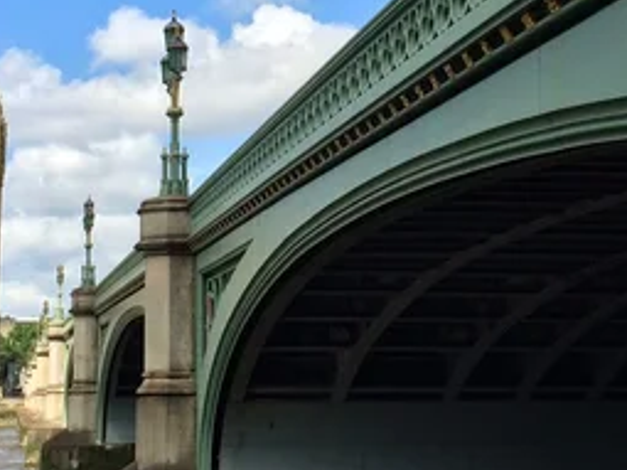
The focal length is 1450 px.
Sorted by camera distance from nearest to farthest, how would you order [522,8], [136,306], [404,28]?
[522,8] → [404,28] → [136,306]

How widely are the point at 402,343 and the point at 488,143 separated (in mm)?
8857

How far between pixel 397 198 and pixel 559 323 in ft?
23.1

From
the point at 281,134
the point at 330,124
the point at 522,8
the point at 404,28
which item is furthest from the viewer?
the point at 281,134

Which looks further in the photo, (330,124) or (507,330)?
(507,330)

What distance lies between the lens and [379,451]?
1785cm

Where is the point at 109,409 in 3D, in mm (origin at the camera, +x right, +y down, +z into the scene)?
(-5188, 4425, 37134)

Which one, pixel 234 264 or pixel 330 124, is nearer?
pixel 330 124

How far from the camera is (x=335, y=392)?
17929 mm

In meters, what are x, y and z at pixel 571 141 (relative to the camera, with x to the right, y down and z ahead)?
(1.34, -0.48, 7.51)

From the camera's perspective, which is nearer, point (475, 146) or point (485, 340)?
point (475, 146)

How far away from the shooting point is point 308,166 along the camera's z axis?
43.5 ft

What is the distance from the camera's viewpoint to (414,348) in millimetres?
17154

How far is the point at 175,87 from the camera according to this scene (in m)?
20.1

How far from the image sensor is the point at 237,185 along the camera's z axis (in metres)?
16.9

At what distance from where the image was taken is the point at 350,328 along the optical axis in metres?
17.3

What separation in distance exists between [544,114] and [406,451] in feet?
34.9

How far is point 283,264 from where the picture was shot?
14.1 meters

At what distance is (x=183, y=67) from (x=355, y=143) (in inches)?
326

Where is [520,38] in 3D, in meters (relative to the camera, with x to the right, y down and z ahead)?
(1.13, -1.08, 7.93)

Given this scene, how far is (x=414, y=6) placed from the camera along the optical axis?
10.1 m

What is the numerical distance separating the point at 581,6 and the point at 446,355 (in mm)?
10942

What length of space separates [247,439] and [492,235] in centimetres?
622
